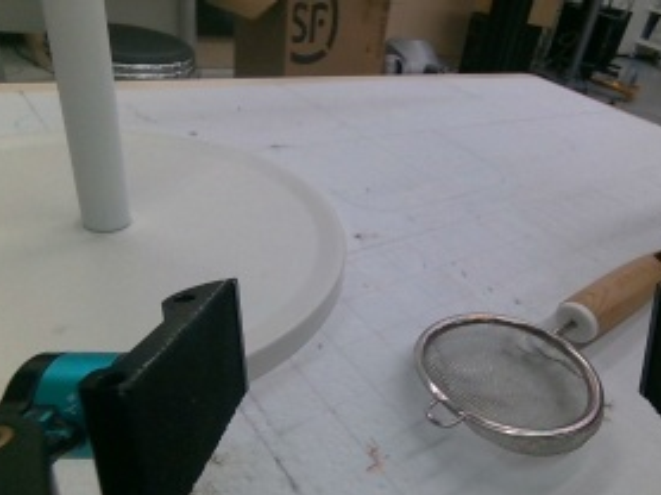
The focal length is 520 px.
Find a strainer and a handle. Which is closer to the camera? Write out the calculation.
Strainer: at (510, 384), depth ≈ 20.9 cm
Handle: at (614, 291), depth ≈ 24.4 cm
Compare the depths: 20.9 < 24.4
Closer: strainer
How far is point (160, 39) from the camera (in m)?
1.269
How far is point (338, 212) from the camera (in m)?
0.295
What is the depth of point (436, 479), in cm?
16.7
